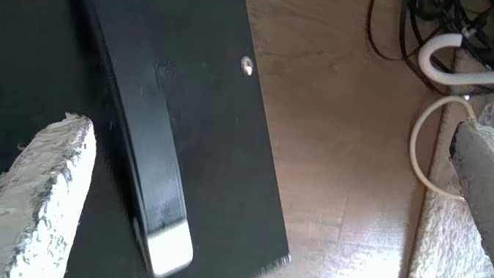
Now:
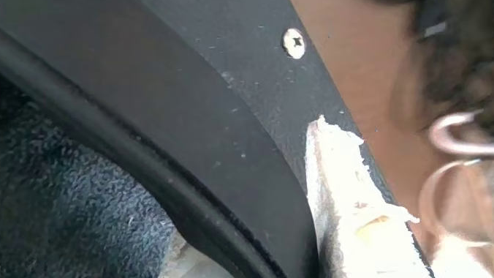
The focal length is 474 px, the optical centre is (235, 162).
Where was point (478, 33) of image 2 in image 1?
out of view
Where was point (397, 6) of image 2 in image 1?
out of view
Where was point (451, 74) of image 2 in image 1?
out of view
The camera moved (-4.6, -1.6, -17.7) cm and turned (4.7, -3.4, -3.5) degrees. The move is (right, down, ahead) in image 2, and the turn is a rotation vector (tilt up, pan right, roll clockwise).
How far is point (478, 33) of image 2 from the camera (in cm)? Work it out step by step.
Same point in image 1: out of view, so can't triangulate
Depth ≈ 75.3 cm
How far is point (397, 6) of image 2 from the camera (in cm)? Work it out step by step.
Same point in image 1: out of view, so can't triangulate
Depth ≈ 68.9 cm
